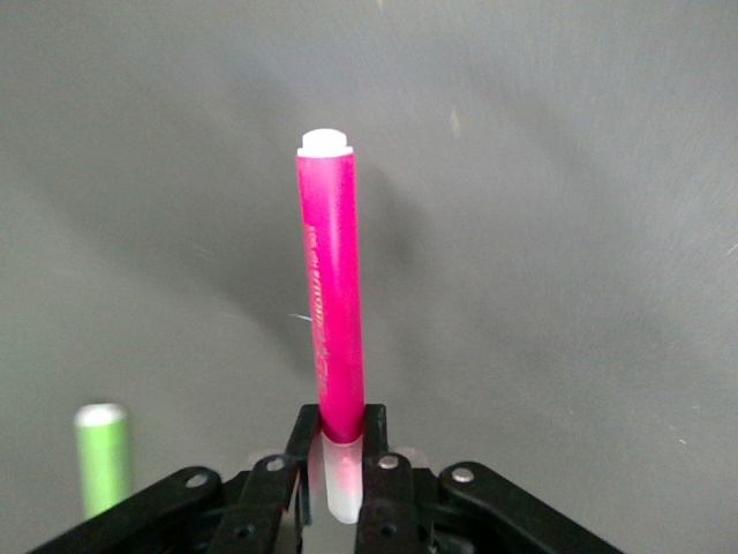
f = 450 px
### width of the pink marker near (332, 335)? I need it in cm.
Looks like 1.3 cm.

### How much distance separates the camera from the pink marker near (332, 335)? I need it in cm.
Approximately 12.6 cm.

